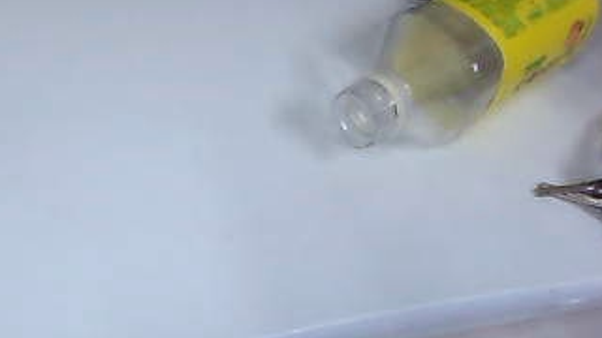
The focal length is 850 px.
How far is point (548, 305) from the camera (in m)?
0.39
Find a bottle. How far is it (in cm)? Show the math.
Pixel: (467, 47)
Edges: (429, 2), (497, 99)
Size in the image = √((497 - 429)² + (99 - 2)²) = 118 px
Real size ≈ 5.6 cm
Depth = focal length × real size / size in the image = 850 × 5.6 / 118 = 40.3 cm
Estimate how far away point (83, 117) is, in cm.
40.2
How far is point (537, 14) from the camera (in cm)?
40.7
